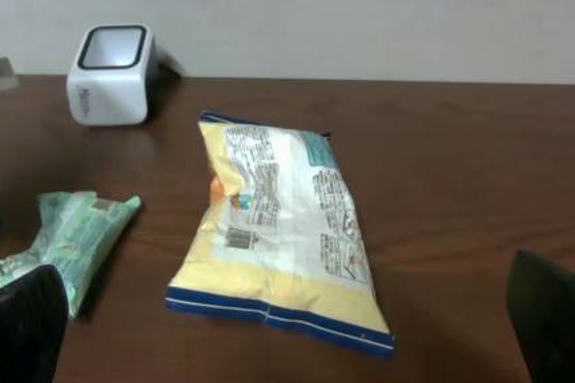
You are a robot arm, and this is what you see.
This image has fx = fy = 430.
Q: in the image, relative to the barcode strip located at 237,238, is the white scanner left or right?
A: left
Q: Against the barcode strip as a reference, what is the depth of the white scanner relative to the camera? Answer farther or closer.
A: farther
Q: Which way, closer to the camera or farther from it, must the bag located at 276,267 be carried to arrive at the white scanner?
A: farther
Q: Is the bag located at 276,267 on the right-hand or left-hand side of the white scanner in this picture?
A: right
Q: For moving the barcode strip to the white scanner, state the direction in the image: up or down.
A: up
